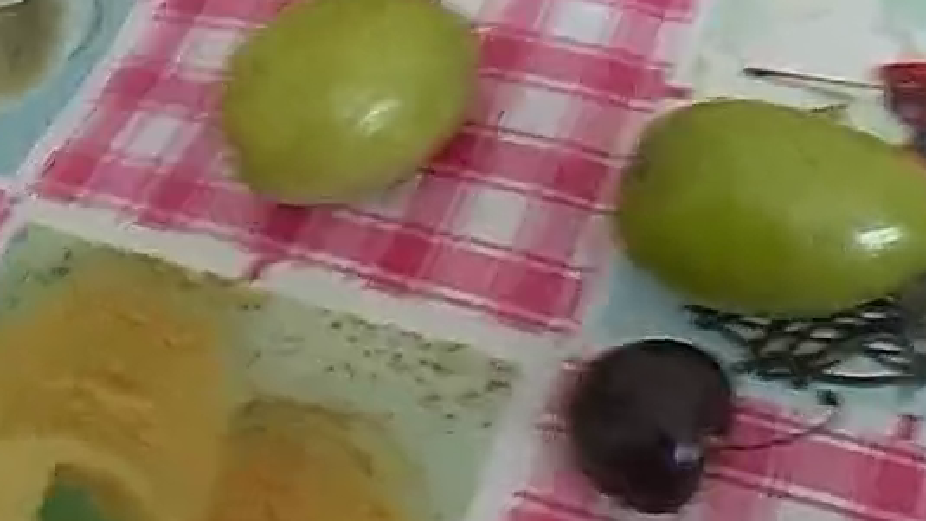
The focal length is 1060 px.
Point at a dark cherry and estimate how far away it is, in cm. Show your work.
Position in the image: (653, 407)
Edge pixels: (606, 493), (686, 343)
Apparent size = √((686 − 606)² + (493 − 343)²) = 170 px
Physical size ≈ 2.6 cm
Distance = focal length × physical size ÷ apparent size = 1060 × 2.6 ÷ 170 = 16.2 cm
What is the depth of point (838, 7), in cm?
22.1
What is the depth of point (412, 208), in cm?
20.0
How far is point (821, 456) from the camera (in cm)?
17.9
